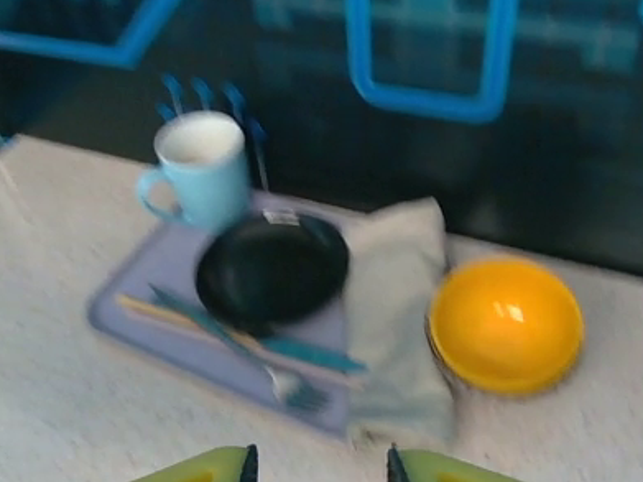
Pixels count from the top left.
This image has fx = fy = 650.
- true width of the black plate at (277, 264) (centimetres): 14.6
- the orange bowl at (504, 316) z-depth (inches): 20.6
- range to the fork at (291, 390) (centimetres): 53.6
